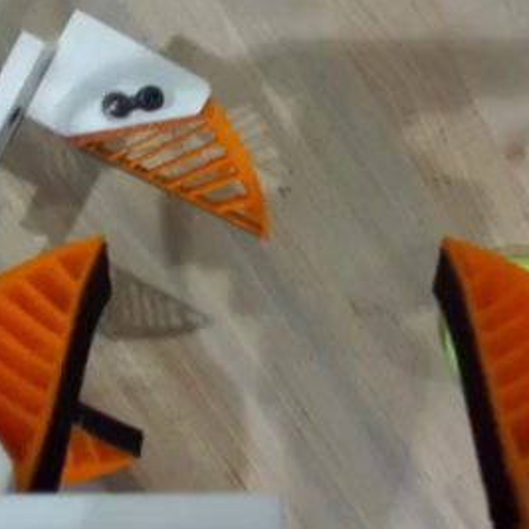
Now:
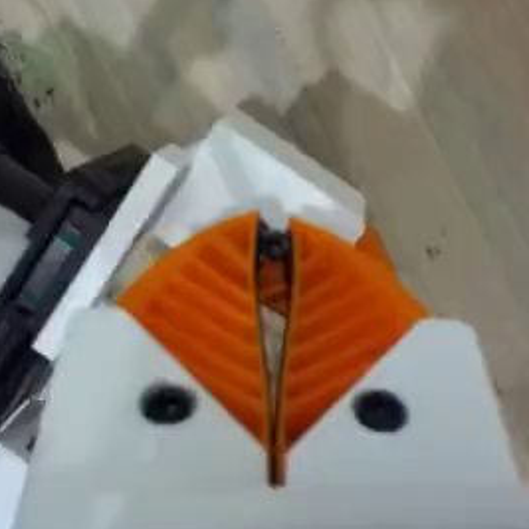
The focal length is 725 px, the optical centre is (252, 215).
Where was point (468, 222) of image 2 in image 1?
[310, 160]
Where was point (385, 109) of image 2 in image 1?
[227, 66]
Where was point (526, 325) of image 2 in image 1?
[371, 246]
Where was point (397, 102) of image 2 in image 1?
[236, 59]
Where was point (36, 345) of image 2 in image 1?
out of view
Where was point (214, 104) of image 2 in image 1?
hidden
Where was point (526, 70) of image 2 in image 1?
[339, 21]
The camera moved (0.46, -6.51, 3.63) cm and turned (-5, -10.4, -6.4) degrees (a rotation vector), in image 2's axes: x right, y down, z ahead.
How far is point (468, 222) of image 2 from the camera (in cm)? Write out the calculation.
Match in image 1: (310, 160)
Lens distortion: small
With the camera's turn undone = (310, 160) rotated by (5, 10.4, 6.4) degrees = (457, 108)
Parallax in y = 108 - 222 = -114 px
Pixels from centre = 108 - 215 = -107 px
Depth = (focal length * move down - pixels from centre * move ahead) / parallax = (725 * (-6.51) - (-107) * 3.63) / (-114) = (-4719.75 - (-388.41)) / (-114) = -4331.34 / (-114) = 38.0 cm
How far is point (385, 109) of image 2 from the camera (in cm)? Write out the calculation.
Match in image 1: (227, 66)
Lens distortion: small
With the camera's turn undone = (227, 66) rotated by (5, 10.4, 6.4) degrees = (381, 2)
Parallax in y = 2 - 109 = -107 px
Pixels from centre = 2 - 215 = -213 px
Depth = (focal length * move down - pixels from centre * move ahead) / parallax = (725 * (-6.51) - (-213) * 3.63) / (-107) = (-4719.75 - (-773.19)) / (-107) = -3946.56 / (-107) = 36.9 cm
